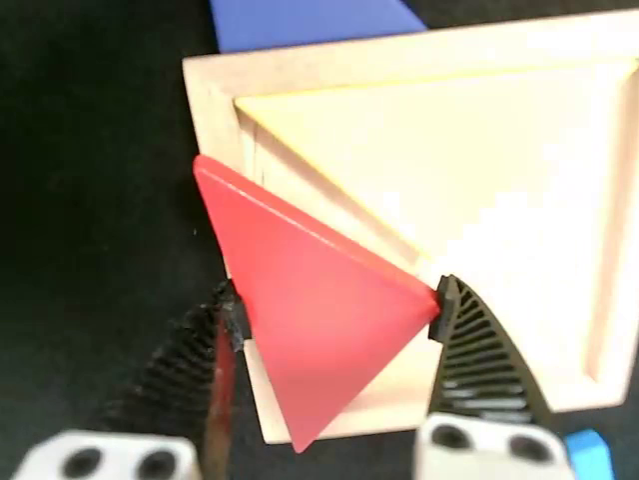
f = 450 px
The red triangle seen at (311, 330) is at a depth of 12.3 cm.
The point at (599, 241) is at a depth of 14.1 cm.
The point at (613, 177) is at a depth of 13.0 cm.
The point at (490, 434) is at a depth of 7.6 cm.
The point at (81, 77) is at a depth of 11.1 cm.
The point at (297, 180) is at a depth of 12.2 cm.
